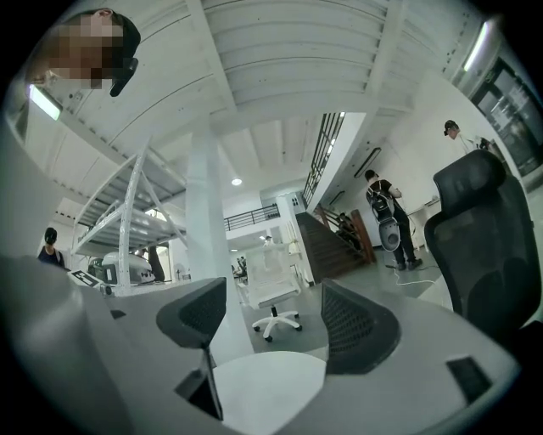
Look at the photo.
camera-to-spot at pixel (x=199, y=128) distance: 123 cm
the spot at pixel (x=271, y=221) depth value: 632 cm
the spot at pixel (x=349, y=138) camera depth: 218 cm
